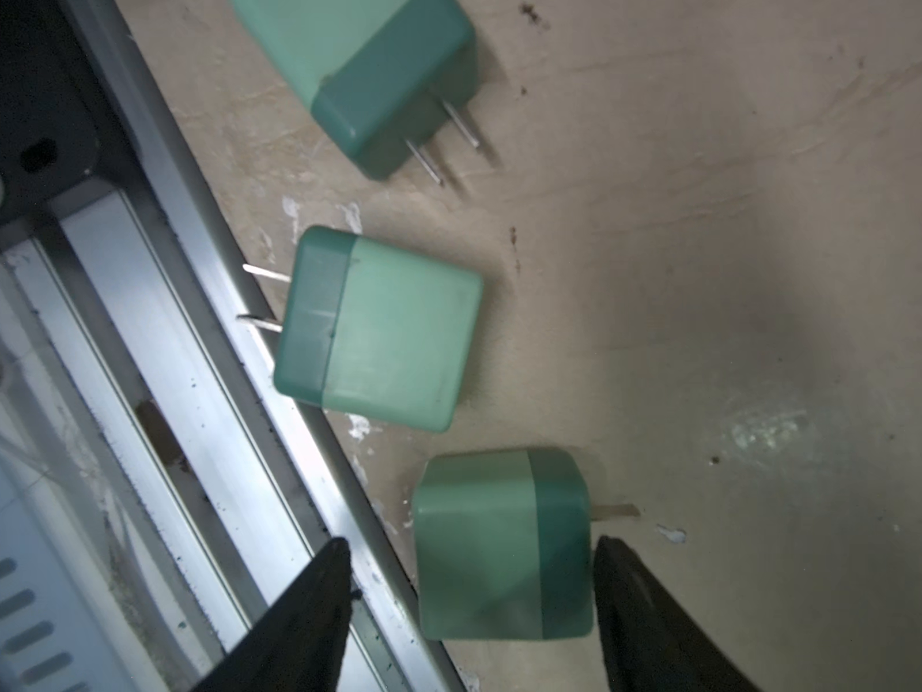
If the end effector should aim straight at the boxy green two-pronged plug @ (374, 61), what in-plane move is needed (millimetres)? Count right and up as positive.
-23, 102

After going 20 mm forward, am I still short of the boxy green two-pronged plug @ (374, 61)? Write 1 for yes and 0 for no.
1

